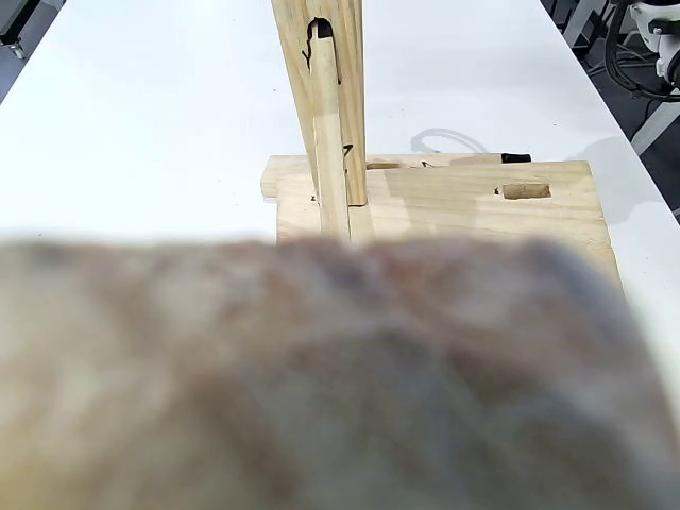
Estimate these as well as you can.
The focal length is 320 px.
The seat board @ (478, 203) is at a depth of 8.2 inches.
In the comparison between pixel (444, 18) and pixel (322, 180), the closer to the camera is pixel (322, 180).
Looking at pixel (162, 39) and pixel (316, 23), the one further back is pixel (162, 39).
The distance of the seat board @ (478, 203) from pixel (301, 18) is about 5.7 inches.
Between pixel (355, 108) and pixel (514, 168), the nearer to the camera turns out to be pixel (355, 108).
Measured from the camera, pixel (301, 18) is 5.0 inches away.
